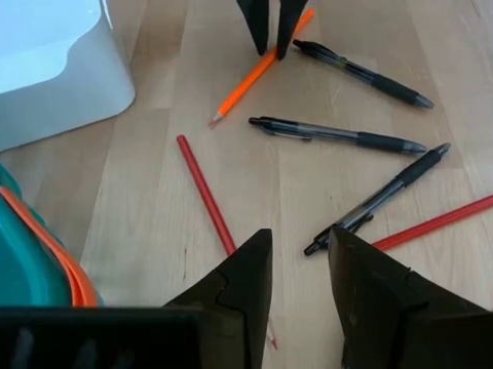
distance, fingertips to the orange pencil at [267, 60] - 24.6cm.
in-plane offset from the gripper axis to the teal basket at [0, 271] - Left 19.6cm, then down 7.6cm.
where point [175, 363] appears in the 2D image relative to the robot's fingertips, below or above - Below.
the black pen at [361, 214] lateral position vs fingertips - Right 5.4cm.
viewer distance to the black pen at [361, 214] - 23.3cm.
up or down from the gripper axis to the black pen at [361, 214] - Down.
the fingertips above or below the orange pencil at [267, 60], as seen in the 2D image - Below.
